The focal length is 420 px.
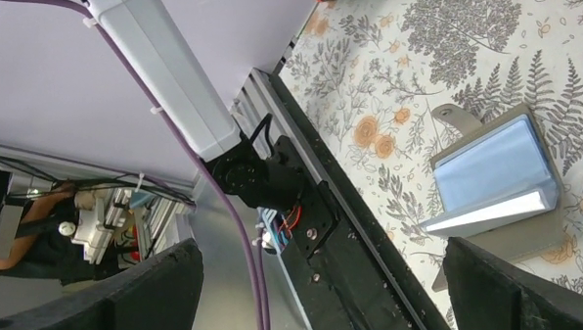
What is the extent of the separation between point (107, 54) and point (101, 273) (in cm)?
106.8

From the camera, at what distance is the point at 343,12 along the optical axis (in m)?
0.611

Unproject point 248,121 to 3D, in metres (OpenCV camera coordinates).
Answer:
(-0.074, -0.075, 0.768)

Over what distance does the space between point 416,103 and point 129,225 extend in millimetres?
1151

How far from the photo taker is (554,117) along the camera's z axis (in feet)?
1.076

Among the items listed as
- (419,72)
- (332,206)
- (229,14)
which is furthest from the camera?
(229,14)

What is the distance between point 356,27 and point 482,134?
0.893 ft

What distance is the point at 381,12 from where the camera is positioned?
1.771 ft

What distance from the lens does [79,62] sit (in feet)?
2.281

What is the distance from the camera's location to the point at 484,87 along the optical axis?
1.275 ft

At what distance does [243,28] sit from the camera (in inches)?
29.85

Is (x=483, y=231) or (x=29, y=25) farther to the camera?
(x=29, y=25)

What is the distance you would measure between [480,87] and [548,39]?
68 mm

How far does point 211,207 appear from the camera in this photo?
0.812 m

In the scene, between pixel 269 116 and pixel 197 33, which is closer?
pixel 269 116

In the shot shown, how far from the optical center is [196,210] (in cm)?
86.8

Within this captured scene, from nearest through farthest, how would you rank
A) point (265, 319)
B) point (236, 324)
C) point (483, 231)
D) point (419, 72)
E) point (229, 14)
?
point (483, 231) → point (419, 72) → point (265, 319) → point (236, 324) → point (229, 14)

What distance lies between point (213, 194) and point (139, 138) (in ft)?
0.553

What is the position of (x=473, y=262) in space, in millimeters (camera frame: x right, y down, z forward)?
(52, 28, 114)

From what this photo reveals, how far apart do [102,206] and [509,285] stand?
1.498 meters

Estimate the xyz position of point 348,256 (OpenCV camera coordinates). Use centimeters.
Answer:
(6.6, 10.5, 47.8)

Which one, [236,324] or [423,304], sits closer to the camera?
[423,304]

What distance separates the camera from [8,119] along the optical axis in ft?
2.338
